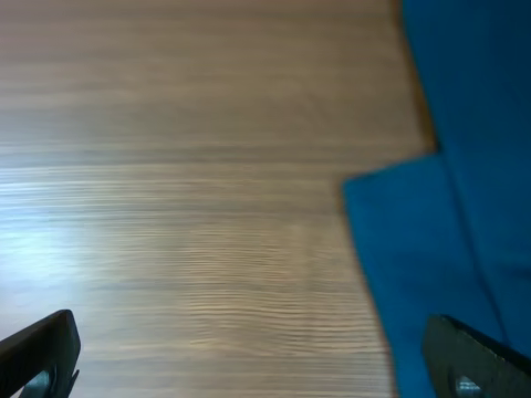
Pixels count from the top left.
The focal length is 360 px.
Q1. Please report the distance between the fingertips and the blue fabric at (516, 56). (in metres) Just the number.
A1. 0.304

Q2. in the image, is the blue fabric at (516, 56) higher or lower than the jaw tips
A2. higher

